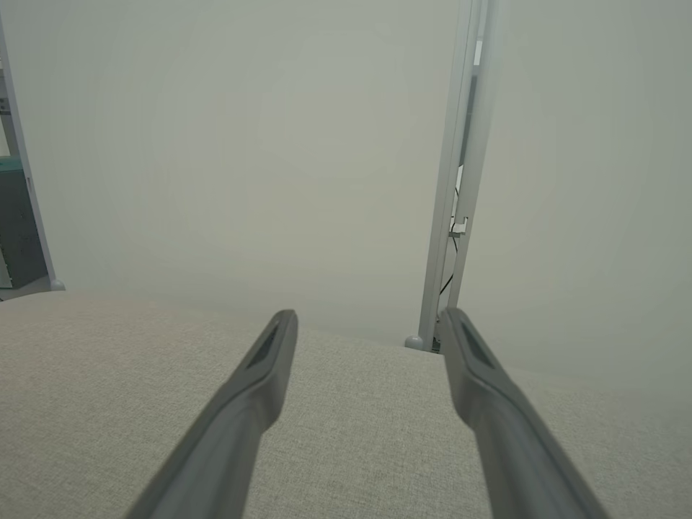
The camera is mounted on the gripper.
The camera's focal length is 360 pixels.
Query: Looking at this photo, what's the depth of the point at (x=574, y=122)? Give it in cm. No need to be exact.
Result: 57 cm
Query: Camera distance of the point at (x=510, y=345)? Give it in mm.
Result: 689 mm
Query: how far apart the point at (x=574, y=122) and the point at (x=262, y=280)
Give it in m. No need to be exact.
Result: 0.66 m
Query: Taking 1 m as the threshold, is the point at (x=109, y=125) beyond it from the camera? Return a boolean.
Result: False
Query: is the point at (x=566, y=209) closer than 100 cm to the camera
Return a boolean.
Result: True
